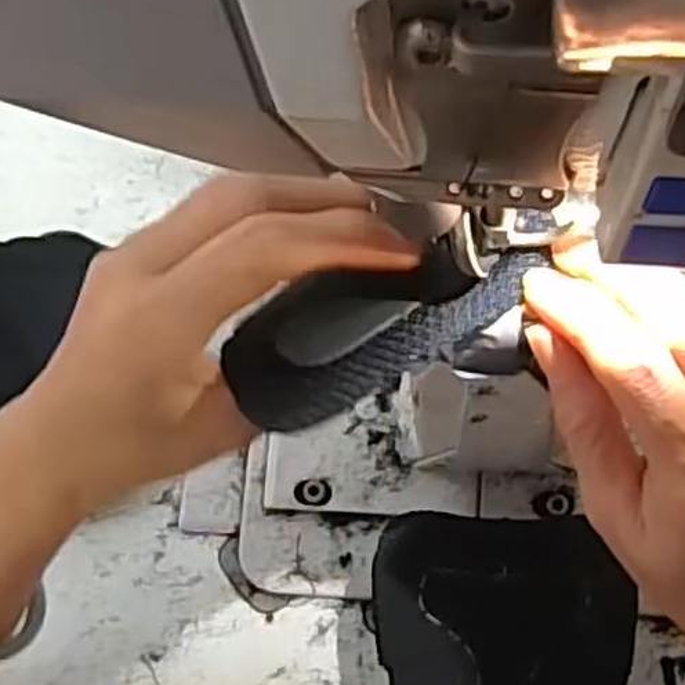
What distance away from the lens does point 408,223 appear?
0.233 m

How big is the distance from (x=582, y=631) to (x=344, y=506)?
12.7 centimetres

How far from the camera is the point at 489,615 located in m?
0.327

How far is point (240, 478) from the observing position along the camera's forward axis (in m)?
0.425

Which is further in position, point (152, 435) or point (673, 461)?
point (152, 435)

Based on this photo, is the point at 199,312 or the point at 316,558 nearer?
the point at 199,312

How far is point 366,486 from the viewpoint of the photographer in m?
0.405

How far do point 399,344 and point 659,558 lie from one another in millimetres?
95

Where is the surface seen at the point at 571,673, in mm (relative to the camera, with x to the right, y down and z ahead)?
(89, 128, 321)

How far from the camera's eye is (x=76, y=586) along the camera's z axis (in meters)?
0.418

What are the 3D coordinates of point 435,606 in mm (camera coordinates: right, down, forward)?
(36, 103, 333)

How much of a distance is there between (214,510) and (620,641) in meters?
0.199

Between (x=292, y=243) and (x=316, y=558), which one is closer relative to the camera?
(x=292, y=243)

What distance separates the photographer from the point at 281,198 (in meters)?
0.237

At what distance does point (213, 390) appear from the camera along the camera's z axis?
0.259 meters

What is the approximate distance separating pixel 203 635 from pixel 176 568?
0.118ft

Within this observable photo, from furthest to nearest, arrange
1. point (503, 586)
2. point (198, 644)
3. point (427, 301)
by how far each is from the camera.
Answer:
point (198, 644), point (503, 586), point (427, 301)

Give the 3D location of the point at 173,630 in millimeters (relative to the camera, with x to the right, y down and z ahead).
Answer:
(-79, 134, 402)

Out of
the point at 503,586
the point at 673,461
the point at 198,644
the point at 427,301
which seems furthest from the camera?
the point at 198,644

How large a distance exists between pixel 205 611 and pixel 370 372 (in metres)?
0.214

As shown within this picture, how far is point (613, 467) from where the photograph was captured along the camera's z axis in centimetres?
23.9

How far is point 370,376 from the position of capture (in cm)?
24.0

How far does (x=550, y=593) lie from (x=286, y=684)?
0.134 m
